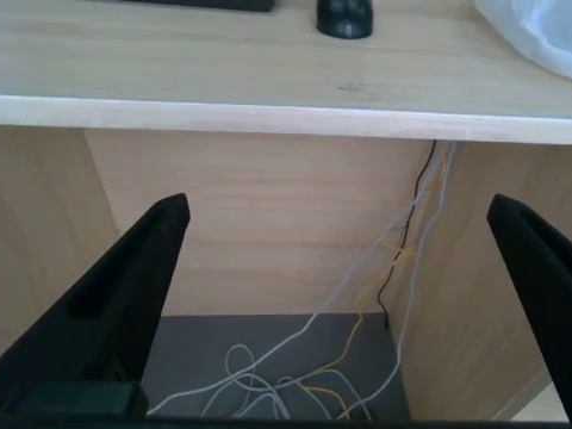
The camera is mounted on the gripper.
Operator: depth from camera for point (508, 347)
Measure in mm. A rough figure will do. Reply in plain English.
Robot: 606 millimeters, roughly.
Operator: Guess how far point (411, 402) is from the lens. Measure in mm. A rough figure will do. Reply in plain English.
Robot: Around 1007 millimeters.
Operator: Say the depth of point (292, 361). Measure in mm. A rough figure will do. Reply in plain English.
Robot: Around 1108 millimeters.
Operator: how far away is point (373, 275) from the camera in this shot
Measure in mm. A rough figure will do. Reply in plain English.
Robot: 1087 millimeters from the camera.
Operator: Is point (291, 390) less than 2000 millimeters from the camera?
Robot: Yes.
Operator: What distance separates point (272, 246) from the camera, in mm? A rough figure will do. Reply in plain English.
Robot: About 1017 millimeters from the camera.
